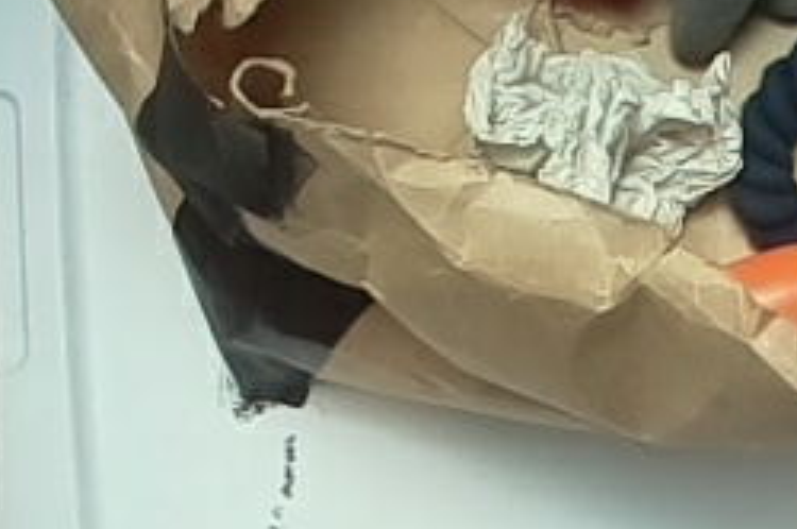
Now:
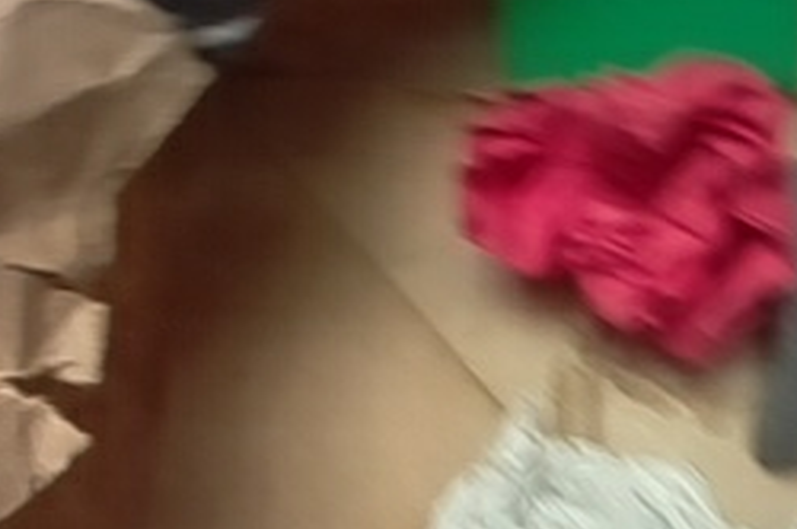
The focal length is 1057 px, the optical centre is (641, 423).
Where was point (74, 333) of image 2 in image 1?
out of view
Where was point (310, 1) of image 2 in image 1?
out of view
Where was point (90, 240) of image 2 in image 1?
out of view
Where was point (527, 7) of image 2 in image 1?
out of view
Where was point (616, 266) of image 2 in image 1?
out of view
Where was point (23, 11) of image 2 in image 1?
out of view
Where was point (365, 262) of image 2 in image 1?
out of view
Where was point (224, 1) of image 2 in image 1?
out of view
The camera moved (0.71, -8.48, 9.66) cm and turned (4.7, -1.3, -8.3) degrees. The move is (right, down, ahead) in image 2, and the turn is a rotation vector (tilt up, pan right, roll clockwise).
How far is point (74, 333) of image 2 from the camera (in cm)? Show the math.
Same point in image 1: out of view, so can't triangulate
Depth ≈ 13.4 cm
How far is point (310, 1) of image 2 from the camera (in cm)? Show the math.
Same point in image 1: out of view, so can't triangulate
Depth ≈ 22.4 cm
